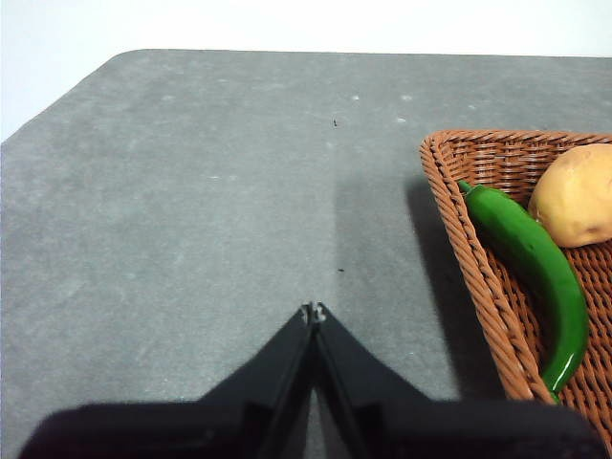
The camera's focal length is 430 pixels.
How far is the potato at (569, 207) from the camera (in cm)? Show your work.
Actual size ≈ 6.8 cm
Opposite edges: (569, 149), (569, 247)
Size in pixels = 247 − 149 = 98 px
Distance from the camera = focal length × actual size / size in pixels = 430 × 6.8 / 98 = 29.8 cm
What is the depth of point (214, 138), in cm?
45.8
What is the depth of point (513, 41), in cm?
70.2
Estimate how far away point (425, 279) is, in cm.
29.6
